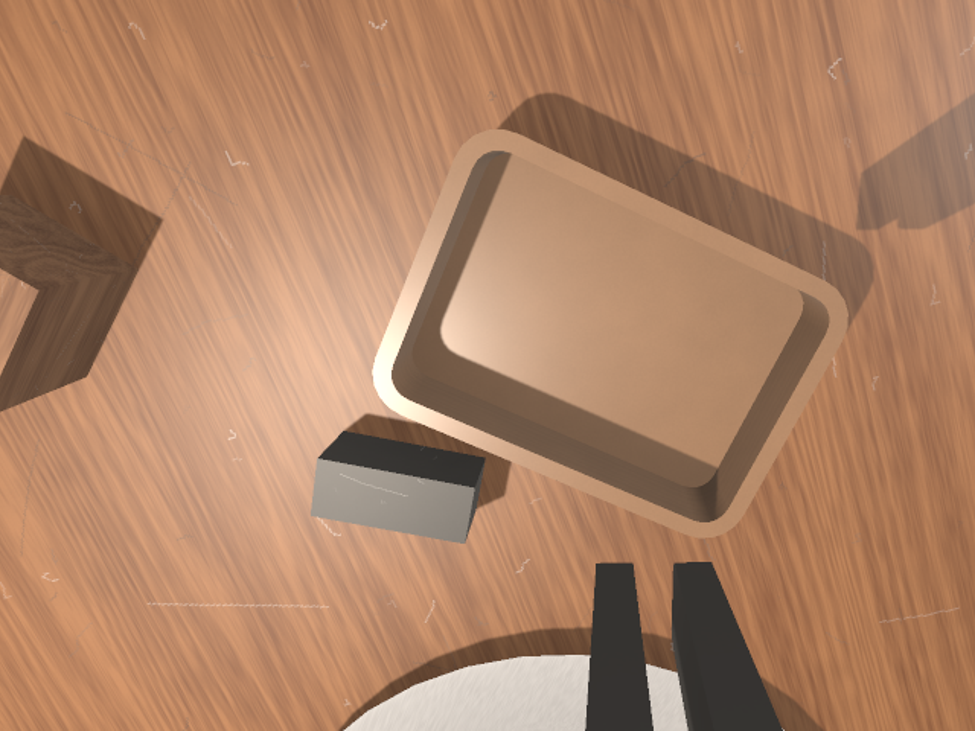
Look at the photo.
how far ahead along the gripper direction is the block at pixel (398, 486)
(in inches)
4.9 in.

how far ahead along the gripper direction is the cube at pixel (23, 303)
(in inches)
4.0 in.

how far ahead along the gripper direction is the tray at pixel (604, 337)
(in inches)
5.8 in.

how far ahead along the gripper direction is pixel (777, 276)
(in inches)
4.7 in.

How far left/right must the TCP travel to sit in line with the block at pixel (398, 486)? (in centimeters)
Left: 7.5 cm.

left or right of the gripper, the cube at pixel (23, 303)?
Left.

